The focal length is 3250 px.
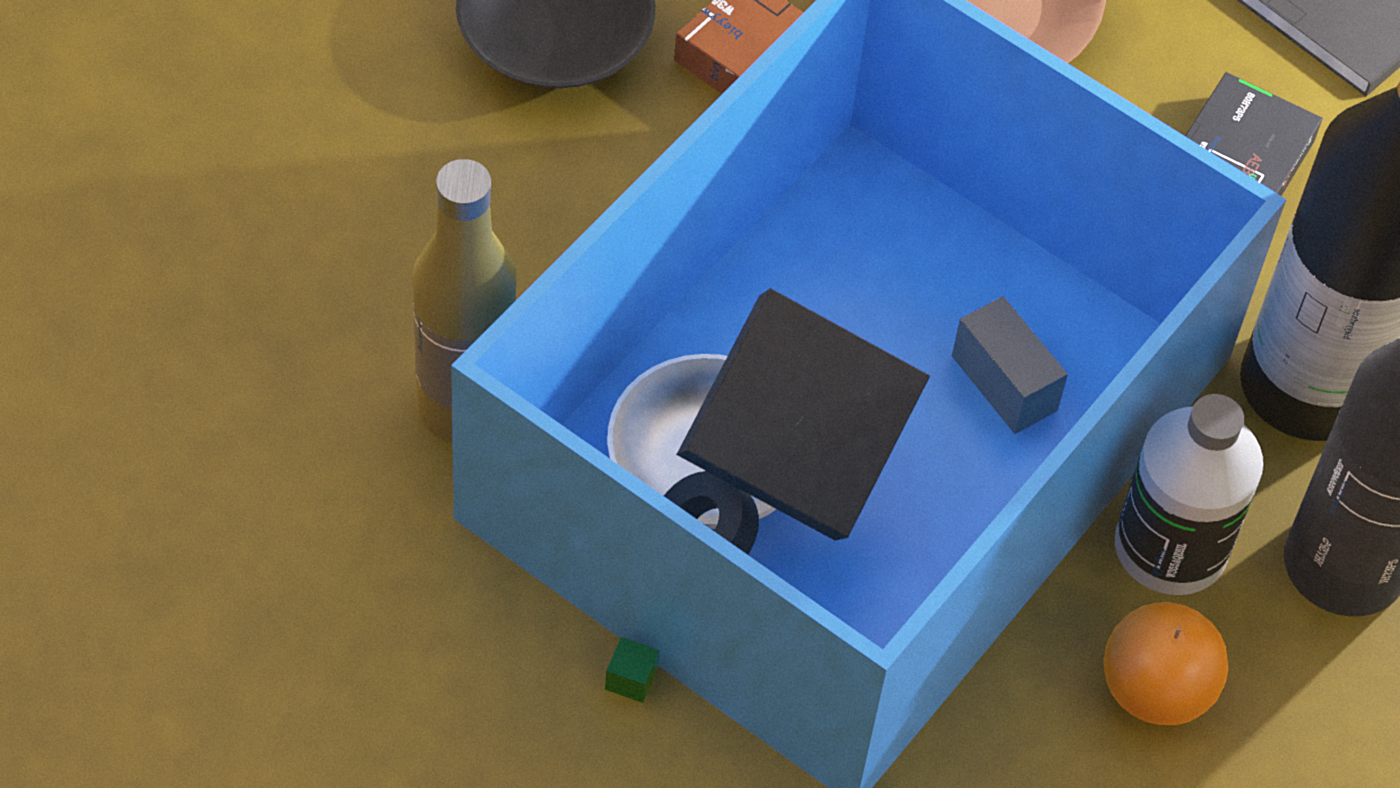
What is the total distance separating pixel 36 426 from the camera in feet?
6.464

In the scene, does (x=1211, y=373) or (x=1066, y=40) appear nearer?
(x=1211, y=373)

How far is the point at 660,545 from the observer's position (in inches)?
70.66

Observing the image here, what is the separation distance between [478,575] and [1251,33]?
26.13 inches

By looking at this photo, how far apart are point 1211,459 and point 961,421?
201 millimetres

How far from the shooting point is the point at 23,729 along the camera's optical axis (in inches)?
73.31

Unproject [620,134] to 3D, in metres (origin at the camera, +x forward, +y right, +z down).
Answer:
(2.113, -0.052, -0.169)

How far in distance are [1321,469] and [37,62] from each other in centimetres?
86.5

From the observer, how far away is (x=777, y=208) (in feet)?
6.839

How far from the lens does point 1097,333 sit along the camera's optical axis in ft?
6.715

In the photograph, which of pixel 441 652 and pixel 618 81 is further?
pixel 618 81

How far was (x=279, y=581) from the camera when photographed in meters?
1.923

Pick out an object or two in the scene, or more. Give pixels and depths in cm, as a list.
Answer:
- bottle (456, 287): 185.0 cm

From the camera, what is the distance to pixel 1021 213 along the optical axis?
206.9cm

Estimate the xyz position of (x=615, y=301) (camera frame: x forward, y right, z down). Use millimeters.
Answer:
(1944, -51, -55)

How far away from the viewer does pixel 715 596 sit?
179.4 cm

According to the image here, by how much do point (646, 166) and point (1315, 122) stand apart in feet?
1.431
